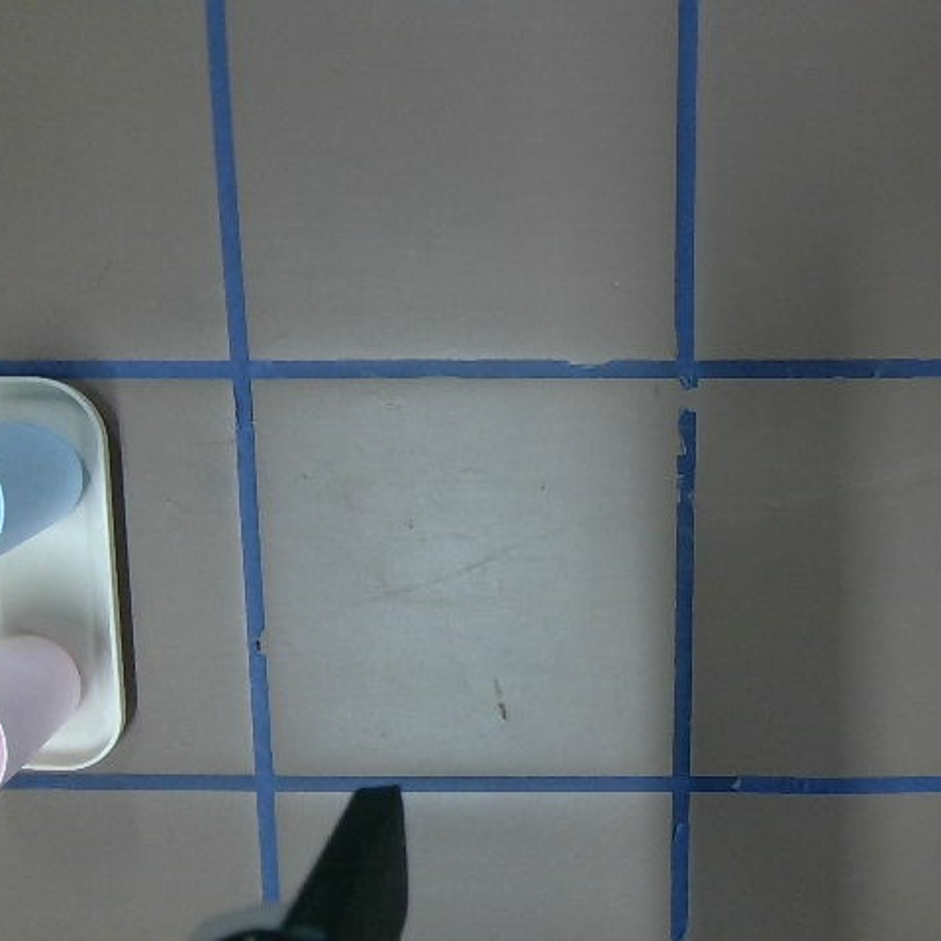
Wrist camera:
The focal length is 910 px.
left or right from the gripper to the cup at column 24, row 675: left
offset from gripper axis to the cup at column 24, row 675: 31 centimetres left, 8 centimetres down
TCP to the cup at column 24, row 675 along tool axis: 30 centimetres
